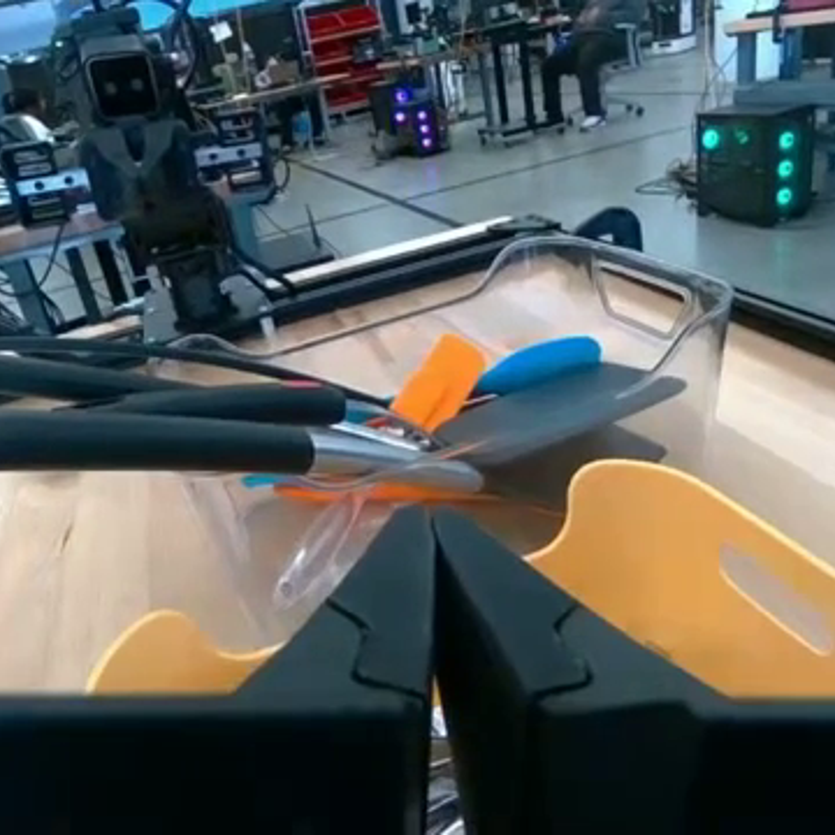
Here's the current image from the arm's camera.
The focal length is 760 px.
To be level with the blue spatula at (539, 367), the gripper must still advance 30 cm.
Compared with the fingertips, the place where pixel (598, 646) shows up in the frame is lower.
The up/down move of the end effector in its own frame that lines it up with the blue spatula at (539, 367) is 7 cm down.
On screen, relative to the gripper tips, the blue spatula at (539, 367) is higher.
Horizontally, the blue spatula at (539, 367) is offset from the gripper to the right.
